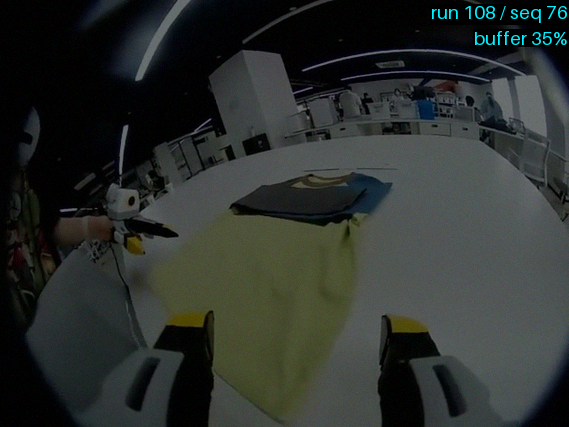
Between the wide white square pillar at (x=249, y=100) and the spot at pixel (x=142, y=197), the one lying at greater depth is the spot at pixel (x=142, y=197).
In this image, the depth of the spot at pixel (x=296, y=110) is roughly 3.07 meters.
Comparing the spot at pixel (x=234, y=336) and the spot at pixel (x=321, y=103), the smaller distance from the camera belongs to the spot at pixel (x=234, y=336).
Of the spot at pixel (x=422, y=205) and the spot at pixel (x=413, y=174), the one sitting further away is the spot at pixel (x=413, y=174).
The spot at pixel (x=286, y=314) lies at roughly 0.17 meters from the camera.
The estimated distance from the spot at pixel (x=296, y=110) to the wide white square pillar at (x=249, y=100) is 1.00 meters.
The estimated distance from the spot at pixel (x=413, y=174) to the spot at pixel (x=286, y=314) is 0.40 meters.
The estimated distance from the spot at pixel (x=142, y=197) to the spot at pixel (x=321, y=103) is 5.02 meters.
